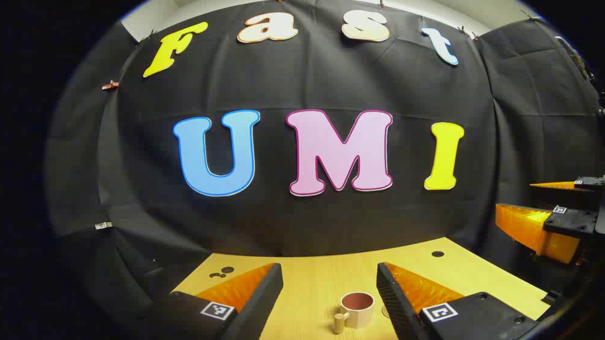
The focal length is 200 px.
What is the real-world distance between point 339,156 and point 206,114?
497 millimetres

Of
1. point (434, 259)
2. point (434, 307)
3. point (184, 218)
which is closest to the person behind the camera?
point (434, 307)

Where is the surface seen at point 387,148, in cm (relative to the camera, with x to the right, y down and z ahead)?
(28.6, -8.8, 61.4)

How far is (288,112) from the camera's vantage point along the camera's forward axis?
1.998ft

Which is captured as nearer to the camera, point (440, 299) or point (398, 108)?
point (440, 299)

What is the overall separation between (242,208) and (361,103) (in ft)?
1.90

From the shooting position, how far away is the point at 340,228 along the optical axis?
667 millimetres

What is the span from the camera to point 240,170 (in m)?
0.62

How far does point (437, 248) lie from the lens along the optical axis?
60.8 centimetres

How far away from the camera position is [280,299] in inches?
17.79

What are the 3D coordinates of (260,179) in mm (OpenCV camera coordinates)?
(-142, 33, 638)

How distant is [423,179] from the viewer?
0.63 m

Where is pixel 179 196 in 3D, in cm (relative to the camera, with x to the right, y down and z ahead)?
(-47.9, 10.4, 63.6)

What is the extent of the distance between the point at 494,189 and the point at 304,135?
0.95m

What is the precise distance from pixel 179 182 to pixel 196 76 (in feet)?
1.51

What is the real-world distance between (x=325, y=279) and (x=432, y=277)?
364 mm

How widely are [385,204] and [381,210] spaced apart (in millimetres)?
30

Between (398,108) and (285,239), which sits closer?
(398,108)

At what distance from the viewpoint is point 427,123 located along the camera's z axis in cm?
59.4

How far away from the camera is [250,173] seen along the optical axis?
2.053 feet

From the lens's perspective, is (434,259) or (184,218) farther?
(184,218)

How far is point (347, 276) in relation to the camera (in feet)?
1.82

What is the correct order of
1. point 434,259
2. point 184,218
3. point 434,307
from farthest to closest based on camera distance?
point 184,218, point 434,259, point 434,307
